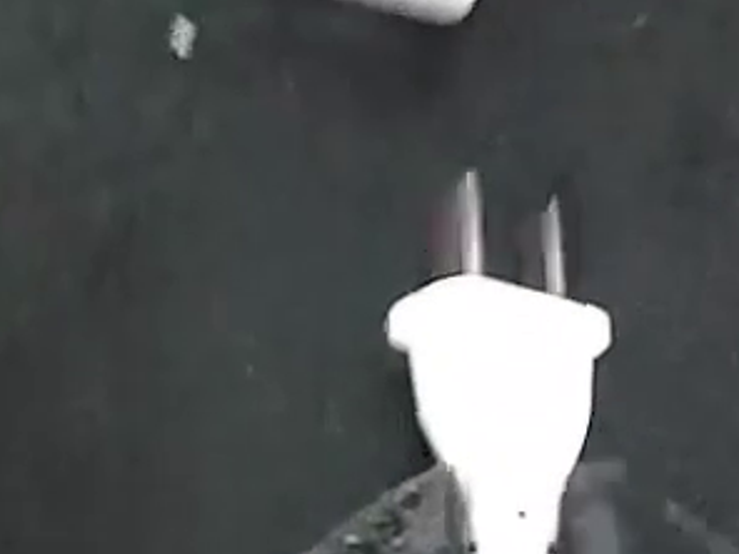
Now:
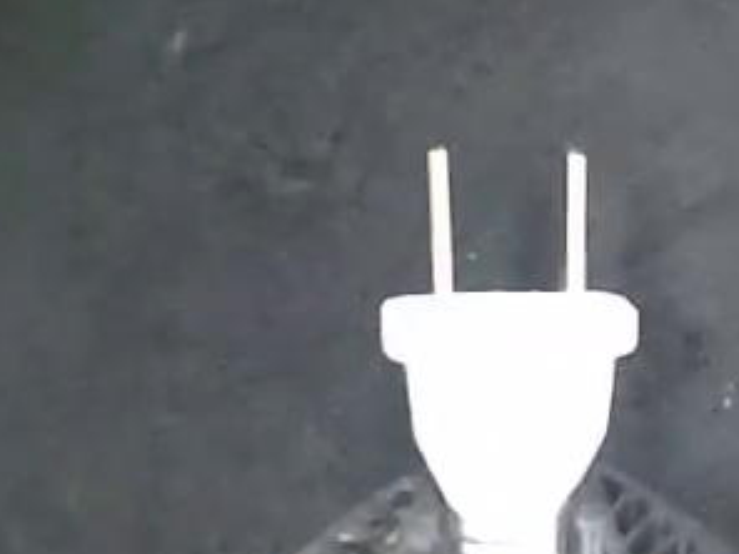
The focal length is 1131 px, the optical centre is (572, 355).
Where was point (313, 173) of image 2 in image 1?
[736, 147]
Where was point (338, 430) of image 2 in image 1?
[731, 386]
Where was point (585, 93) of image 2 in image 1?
out of view
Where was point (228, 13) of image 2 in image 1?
out of view
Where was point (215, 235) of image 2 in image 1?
[645, 197]
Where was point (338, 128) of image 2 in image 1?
out of view
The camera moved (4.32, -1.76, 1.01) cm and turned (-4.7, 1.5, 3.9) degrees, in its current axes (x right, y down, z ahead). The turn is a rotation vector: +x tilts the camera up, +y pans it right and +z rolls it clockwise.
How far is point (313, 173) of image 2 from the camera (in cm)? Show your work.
Match in image 1: (736, 147)
Lens distortion: small
With the camera's turn undone = (736, 147) rotated by (4.7, -1.5, -3.9) degrees = (691, 40)
Parallax in x = 691 - 313 = 378 px
Pixels from centre = 691 - 572 = 119 px
Depth = (focal length * move right - pixels from centre * move ahead) / parallax = (1131 * 4.32 - 119 * 1.01) / 378 = (4885.92 - 120.19) / 378 = 4765.73 / 378 = 12.6 cm
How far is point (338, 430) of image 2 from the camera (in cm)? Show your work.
Match in image 1: (731, 386)
Lens distortion: small
With the camera's turn undone = (731, 386) rotated by (4.7, -1.5, -3.9) degrees = (700, 283)
Parallax in x = 700 - 338 = 362 px
Pixels from centre = 700 - 572 = 128 px
Depth = (focal length * move right - pixels from centre * move ahead) / parallax = (1131 * 4.32 - 128 * 1.01) / 362 = (4885.92 - 129.28) / 362 = 4756.64 / 362 = 13.1 cm
